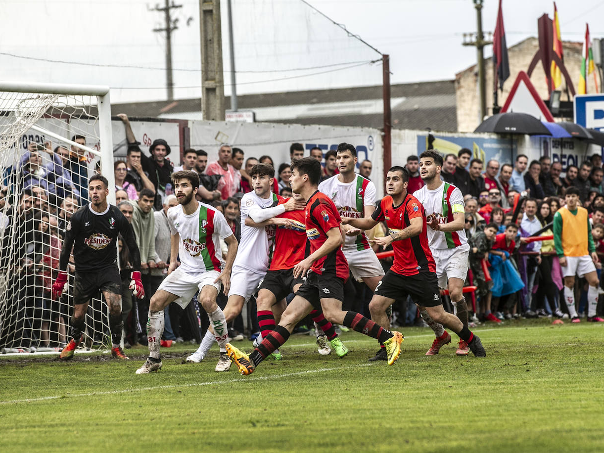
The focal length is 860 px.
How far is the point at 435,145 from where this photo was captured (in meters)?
18.9

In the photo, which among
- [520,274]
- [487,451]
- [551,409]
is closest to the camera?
[487,451]

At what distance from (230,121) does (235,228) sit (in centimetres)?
252

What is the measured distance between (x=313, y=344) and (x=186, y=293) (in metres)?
3.36

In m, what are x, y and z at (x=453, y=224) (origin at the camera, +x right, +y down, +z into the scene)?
(1.62, -0.02, 9.13)

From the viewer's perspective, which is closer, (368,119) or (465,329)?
(465,329)

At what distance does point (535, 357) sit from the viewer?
8774 millimetres

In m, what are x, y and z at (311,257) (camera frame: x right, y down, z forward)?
(0.08, 0.28, 7.72)

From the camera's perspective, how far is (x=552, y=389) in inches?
252

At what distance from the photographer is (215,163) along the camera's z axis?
14.0 m

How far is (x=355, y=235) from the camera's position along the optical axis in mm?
9712

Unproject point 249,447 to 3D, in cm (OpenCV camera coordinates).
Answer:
(-29, 120, 467)

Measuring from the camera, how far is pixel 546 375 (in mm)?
7228

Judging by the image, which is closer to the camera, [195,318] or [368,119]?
[195,318]

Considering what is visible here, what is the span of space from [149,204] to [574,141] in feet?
47.0

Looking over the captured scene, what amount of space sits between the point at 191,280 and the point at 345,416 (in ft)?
12.1

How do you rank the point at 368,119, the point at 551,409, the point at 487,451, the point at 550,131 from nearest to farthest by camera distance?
the point at 487,451
the point at 551,409
the point at 550,131
the point at 368,119

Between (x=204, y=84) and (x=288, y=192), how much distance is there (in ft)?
10.4

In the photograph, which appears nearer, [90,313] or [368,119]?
[90,313]

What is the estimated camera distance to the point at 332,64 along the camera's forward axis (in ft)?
55.0

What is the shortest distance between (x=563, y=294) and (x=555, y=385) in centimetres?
1049

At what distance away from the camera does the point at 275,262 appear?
915cm

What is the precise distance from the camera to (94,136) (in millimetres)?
12430
